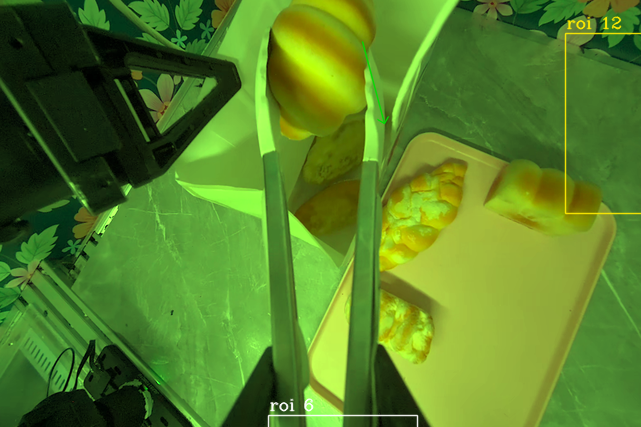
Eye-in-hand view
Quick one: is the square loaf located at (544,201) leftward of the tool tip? No
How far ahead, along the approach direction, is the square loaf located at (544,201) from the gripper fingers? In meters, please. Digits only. 0.203
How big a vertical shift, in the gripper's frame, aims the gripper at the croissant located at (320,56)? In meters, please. up by 0.089
